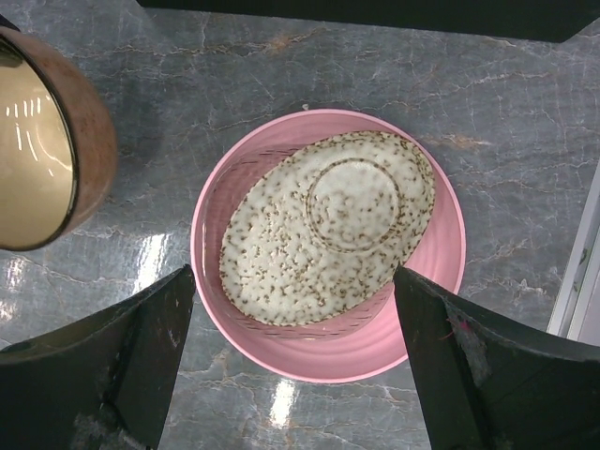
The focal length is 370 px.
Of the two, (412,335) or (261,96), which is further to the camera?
(261,96)

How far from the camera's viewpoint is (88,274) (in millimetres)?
304

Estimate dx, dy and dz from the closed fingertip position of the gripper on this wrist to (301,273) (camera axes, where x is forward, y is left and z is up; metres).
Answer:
(0.124, -0.004, -0.014)

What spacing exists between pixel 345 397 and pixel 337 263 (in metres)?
0.115

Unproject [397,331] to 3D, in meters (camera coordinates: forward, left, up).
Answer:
(0.282, -0.076, -0.081)

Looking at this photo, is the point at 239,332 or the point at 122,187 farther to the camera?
the point at 122,187

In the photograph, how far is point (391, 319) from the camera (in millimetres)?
286

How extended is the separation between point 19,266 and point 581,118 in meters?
0.472

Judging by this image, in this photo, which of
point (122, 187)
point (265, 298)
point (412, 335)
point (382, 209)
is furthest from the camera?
point (122, 187)

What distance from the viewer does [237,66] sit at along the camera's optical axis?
29.4 cm

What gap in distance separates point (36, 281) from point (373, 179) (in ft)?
0.949

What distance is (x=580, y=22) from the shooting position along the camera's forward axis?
25.4 cm

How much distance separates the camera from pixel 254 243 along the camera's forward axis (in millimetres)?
279

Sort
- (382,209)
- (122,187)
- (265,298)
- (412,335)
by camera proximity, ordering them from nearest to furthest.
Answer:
(412,335) → (382,209) → (265,298) → (122,187)

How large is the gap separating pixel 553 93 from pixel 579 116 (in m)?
0.027

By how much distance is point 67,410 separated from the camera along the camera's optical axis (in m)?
0.068

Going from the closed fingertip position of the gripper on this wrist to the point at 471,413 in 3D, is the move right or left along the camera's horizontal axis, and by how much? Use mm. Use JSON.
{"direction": "right", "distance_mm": 42}

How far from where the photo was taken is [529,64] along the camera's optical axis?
28.4 cm

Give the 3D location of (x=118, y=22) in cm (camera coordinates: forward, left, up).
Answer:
(29.8, 14.8, 16.7)

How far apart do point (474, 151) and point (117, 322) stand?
28.2 centimetres

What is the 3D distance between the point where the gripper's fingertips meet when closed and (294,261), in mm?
125

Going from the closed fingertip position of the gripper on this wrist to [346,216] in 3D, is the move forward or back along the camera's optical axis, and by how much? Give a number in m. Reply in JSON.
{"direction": "forward", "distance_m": 0.115}

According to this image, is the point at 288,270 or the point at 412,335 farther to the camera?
the point at 288,270

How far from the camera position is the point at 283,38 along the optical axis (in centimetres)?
29.2

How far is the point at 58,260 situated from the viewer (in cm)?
30.4

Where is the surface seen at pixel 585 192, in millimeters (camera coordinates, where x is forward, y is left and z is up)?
(284, -225, 26)

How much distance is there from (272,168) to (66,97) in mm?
134
